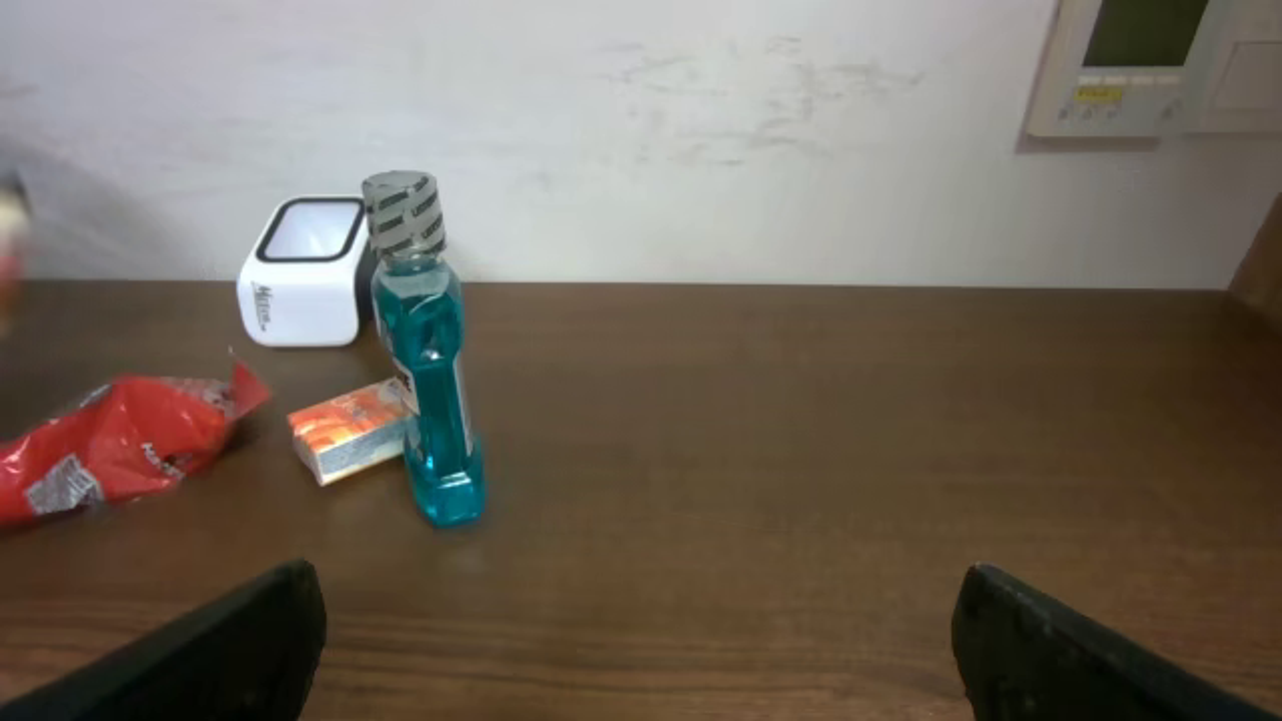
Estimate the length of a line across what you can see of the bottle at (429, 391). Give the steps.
Actual span ≈ 17.8 cm
Opposite edges: (401, 170), (447, 526)
Apparent span = √((447 - 401)² + (526 - 170)²) = 359 px
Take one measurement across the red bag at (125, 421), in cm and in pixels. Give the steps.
Actual span ≈ 6.4 cm
Opposite edges: (115, 381), (143, 493)
Apparent span = √((143 - 115)² + (493 - 381)²) = 115 px
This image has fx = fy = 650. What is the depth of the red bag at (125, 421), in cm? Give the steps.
Depth = focal length · actual span / apparent span = 650 · 6.4 / 115 = 36.2 cm
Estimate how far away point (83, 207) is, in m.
0.613
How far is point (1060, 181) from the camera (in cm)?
57.2
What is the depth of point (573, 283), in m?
0.629
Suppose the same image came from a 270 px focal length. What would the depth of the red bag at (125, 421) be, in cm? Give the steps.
Depth = focal length · actual span / apparent span = 270 · 6.4 / 115 = 15.0 cm
